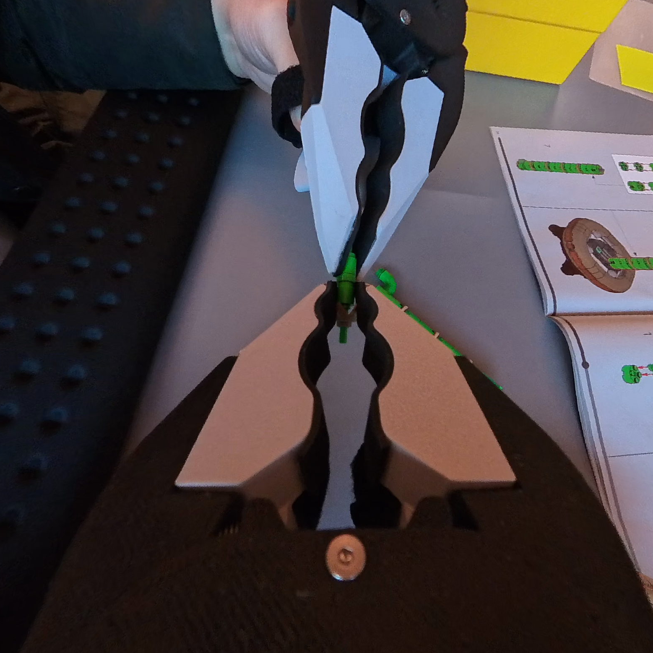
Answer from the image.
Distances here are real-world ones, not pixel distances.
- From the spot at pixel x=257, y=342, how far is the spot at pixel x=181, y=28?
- 9.8 inches
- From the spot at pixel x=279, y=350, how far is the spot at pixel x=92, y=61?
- 11.7 inches
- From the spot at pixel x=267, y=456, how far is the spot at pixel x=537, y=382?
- 8.2 inches
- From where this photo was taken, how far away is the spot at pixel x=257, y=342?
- 4.1 inches
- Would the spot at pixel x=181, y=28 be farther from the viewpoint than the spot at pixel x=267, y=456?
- yes
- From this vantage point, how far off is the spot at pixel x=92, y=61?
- 10.1 inches
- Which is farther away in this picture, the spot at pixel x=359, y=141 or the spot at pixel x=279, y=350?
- the spot at pixel x=359, y=141
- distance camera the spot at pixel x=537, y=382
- 8.4 inches
